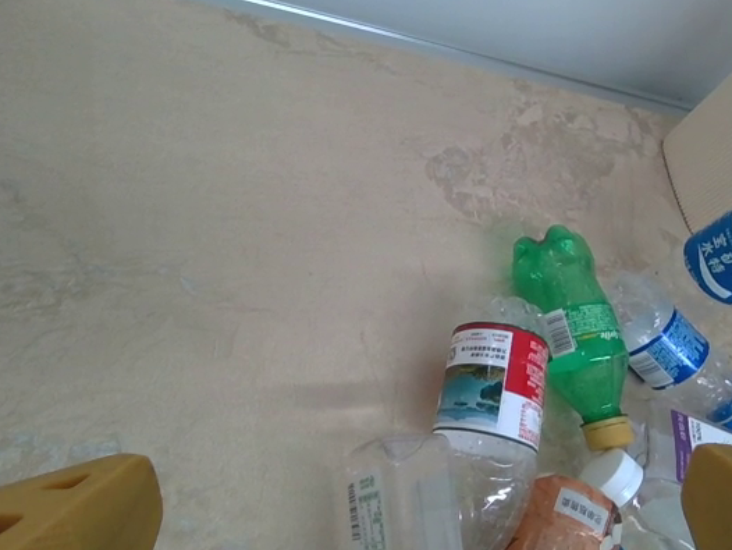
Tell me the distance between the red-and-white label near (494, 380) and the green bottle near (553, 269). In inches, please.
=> I get 4.7 in.
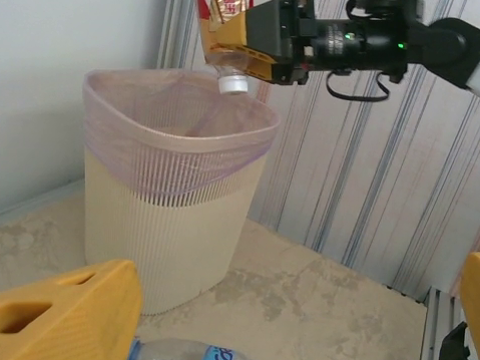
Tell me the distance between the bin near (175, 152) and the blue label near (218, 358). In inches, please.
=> I get 10.2 in.
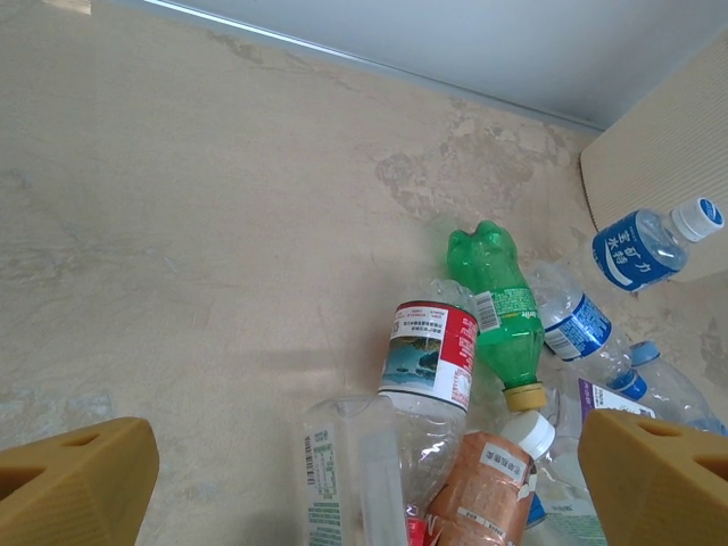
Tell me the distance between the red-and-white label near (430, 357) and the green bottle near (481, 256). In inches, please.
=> I get 4.9 in.
